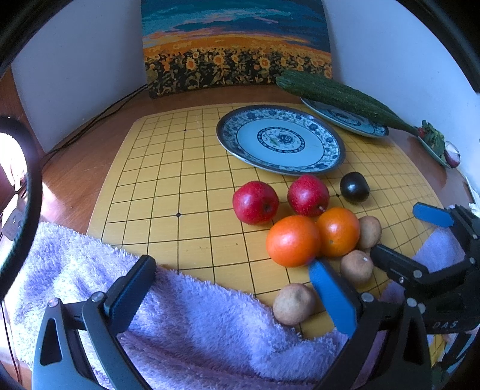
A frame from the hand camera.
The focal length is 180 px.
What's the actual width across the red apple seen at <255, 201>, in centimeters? My estimate is 3.0 centimeters.
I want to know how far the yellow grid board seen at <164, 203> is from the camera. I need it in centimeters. About 14.7 centimeters.
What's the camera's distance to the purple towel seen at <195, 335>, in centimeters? I'd estimate 8.0 centimeters.
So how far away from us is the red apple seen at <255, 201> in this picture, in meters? The camera is 0.115 meters from the red apple seen at <255, 201>.
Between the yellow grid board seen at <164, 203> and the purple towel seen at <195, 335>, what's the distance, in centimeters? roughly 10.5 centimeters
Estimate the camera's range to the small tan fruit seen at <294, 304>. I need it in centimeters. It's roughly 7.9 centimeters from the lens.
